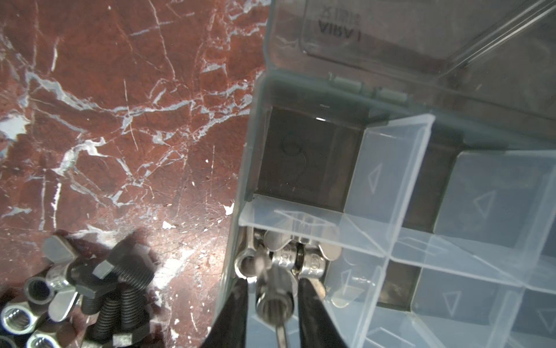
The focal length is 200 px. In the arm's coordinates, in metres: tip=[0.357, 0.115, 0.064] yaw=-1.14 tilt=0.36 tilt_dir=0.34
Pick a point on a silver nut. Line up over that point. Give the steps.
Silver nut: pixel (53, 335)
Where the gripper would land: (271, 253)
Gap right in the image ≈ -0.161 m
Gap up in the image ≈ -0.066 m
Image right, in the arm's axes = (cos(yaw), sin(yaw)) = (cos(-1.14), sin(-1.14)) = (0.418, -0.909)
Image up, in the arm's axes = (-sin(yaw), cos(yaw)) = (0.909, 0.418)
Move = gap right × image right + gap up × image up = -0.161 × (0.418, -0.909) + (-0.066) × (0.909, 0.418) = (-0.127, 0.119) m
Goal = tip + move = (0.357, 0.115) + (-0.127, 0.119) = (0.230, 0.234) m
Length of the move = √((-0.127)² + 0.119²) = 0.174 m
Already lined up (within 0.02 m)? 0.174 ≥ 0.02, so no
